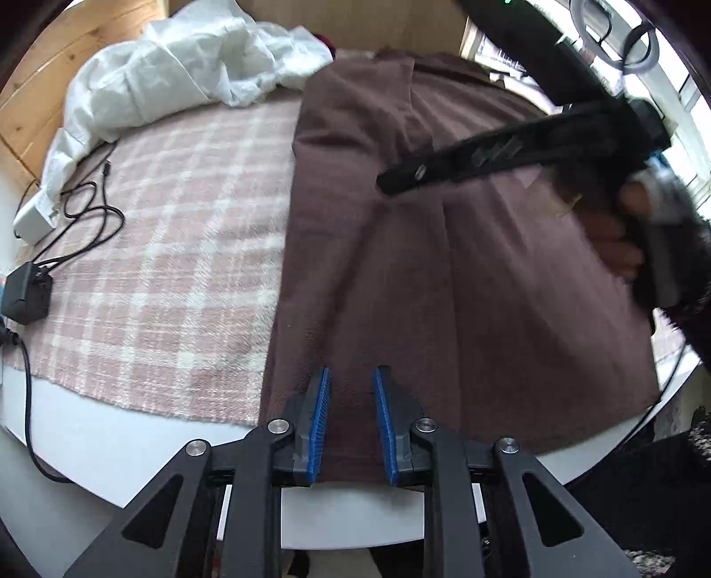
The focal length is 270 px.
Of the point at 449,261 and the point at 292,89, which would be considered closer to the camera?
the point at 449,261

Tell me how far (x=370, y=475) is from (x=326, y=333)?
8.3 centimetres

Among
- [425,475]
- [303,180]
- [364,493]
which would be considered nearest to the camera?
[425,475]

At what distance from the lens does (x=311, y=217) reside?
167 millimetres

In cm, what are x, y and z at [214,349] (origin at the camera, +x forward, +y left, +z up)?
(15.2, 8.4, -3.0)

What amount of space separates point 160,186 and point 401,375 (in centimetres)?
25.6

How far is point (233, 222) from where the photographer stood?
18.5cm

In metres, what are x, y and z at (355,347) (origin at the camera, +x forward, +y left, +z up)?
(0.143, -0.002, -0.025)

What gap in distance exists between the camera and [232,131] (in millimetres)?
225

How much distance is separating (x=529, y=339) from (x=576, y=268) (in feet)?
0.364

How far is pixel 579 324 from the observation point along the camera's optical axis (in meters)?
0.175

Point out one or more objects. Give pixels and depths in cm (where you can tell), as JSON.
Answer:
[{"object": "brown garment", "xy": [444, 266]}, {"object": "crumpled white garment", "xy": [186, 66]}, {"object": "wooden headboard", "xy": [40, 89]}, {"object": "black power adapter", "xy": [26, 295]}, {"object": "pink plaid blanket", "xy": [169, 248], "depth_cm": 17.2}]

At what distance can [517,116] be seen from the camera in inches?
11.03

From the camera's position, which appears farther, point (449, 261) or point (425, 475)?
point (449, 261)

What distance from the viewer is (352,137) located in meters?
0.194

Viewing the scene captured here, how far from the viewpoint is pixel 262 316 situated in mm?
163

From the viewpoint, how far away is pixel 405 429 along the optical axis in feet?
0.260

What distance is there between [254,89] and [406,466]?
0.343m
